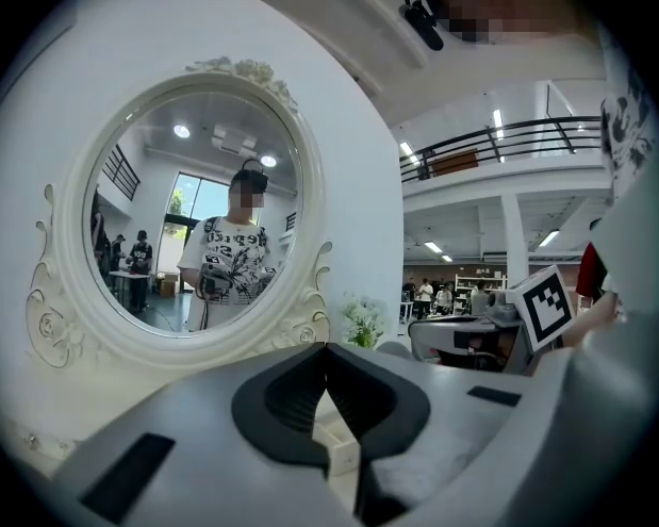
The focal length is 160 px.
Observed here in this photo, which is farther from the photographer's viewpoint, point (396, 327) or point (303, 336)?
point (396, 327)

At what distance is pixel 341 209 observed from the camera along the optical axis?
468mm

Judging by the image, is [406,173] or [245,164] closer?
[245,164]

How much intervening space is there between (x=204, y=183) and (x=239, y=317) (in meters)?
0.268

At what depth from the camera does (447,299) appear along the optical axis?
4180mm

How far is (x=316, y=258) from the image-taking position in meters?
0.367

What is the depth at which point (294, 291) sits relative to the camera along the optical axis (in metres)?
0.328

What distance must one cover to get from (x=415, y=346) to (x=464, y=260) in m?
5.978

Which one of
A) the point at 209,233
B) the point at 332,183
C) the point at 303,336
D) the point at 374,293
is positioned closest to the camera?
the point at 209,233

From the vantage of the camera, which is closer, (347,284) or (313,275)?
(313,275)

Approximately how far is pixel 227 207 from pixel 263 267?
14.4cm

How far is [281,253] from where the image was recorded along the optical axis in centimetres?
34.6

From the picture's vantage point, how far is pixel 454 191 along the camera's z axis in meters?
2.163

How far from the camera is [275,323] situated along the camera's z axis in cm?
30.0

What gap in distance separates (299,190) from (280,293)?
24.5cm

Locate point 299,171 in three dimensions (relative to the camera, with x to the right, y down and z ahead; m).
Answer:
(-0.072, -0.225, 0.360)

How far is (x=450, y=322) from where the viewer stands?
158mm

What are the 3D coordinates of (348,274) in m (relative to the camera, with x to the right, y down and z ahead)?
(0.059, 0.033, 0.489)

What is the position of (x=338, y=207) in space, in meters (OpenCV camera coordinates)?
(0.025, -0.166, 0.457)

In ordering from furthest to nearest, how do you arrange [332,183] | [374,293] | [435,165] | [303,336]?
[435,165], [374,293], [332,183], [303,336]

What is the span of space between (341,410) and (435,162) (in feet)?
12.806

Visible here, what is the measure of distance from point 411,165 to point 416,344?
12.747 feet

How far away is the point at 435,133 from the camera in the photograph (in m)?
2.601
